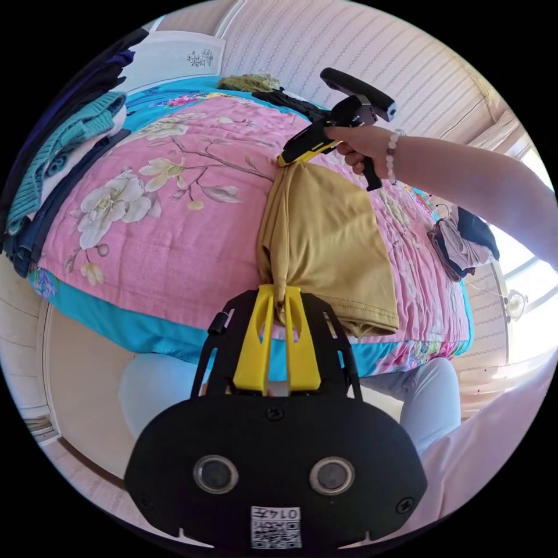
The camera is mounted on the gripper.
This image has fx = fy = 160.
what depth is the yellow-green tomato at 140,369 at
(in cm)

Can't see any yellow-green tomato.

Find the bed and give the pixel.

174,232

